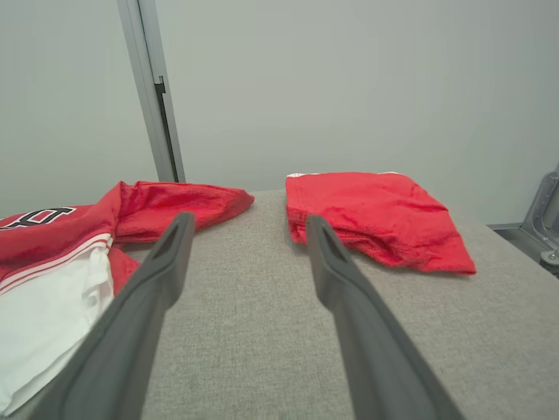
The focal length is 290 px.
> What distance separates the garment seen at (10,256) from the camera?
22.4 cm
> Which is nearer to the camera, would you say: point (551,191) or point (542,43)?
point (542,43)
> Say whether point (392,352) sits closer to the lens than point (376,164) does.
yes
> In the actual world, point (551,191) is how far from the garment seen at (10,256)?
112.8 cm
> I want to know how far point (29,88) is from the camera.
53.7 cm
> Using depth, how far is point (29,88) from point (542,43)?
110.8 cm
> Compare point (520,188) with point (193,387): which one is closer to the camera?
point (193,387)
